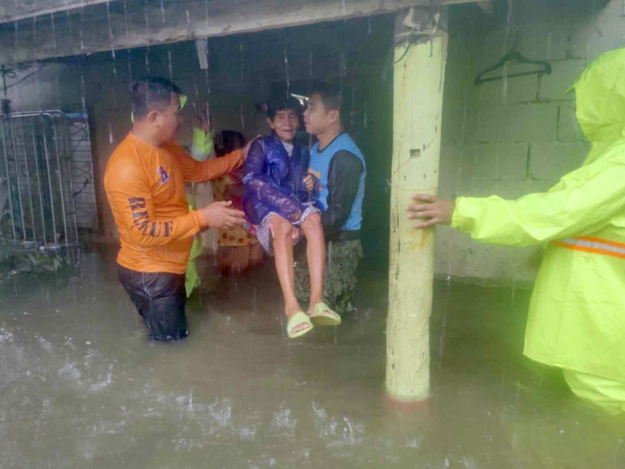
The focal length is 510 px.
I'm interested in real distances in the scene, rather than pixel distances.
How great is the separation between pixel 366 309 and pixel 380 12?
9.56 ft

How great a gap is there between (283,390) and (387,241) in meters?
3.37

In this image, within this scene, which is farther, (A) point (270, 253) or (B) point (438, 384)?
(A) point (270, 253)

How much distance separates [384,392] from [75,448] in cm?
193

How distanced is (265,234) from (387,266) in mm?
2559

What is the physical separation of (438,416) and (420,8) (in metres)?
2.35

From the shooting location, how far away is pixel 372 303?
5108 mm

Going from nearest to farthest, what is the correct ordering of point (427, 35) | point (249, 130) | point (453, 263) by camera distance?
point (427, 35) < point (453, 263) < point (249, 130)

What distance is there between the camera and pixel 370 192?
6331 mm

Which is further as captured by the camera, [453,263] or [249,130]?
[249,130]

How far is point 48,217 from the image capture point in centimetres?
801

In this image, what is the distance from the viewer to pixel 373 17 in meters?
5.21

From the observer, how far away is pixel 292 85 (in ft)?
16.8

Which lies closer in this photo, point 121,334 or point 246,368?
point 246,368

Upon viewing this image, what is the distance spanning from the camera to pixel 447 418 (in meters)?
3.11

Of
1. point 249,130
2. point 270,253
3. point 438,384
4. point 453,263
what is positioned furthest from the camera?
point 249,130

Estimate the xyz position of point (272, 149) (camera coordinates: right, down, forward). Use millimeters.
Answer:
(-334, -704, 4198)

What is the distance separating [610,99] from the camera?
2.73 metres

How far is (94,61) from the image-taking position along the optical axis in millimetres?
7445

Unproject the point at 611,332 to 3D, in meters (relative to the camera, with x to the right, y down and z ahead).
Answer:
(1.60, 0.53, 2.77)

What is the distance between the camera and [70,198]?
8072 mm

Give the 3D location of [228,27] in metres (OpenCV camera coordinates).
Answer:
(-0.56, -1.37, 3.34)

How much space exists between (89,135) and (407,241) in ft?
21.4
